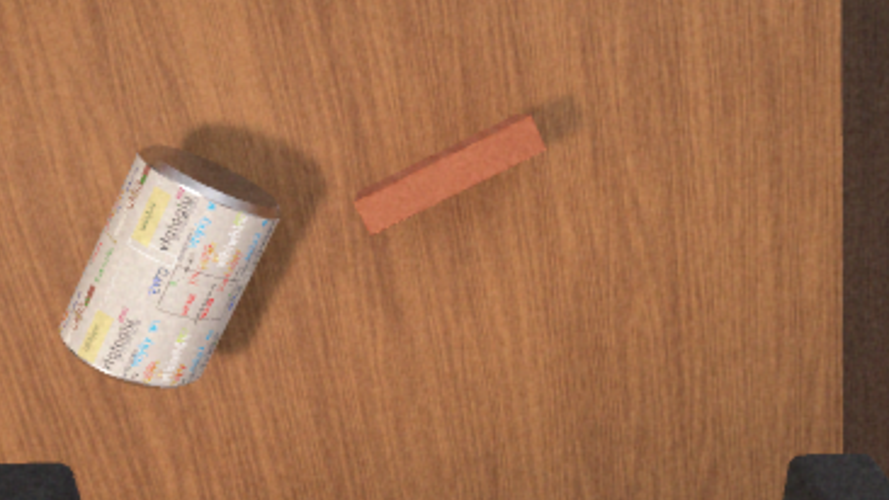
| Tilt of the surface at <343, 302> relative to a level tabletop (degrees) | 0 |
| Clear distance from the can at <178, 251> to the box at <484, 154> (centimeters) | 4.0 |
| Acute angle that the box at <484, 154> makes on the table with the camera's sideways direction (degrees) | 26 |
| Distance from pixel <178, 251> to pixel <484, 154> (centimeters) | 15.9 |
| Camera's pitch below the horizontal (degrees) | 78 |
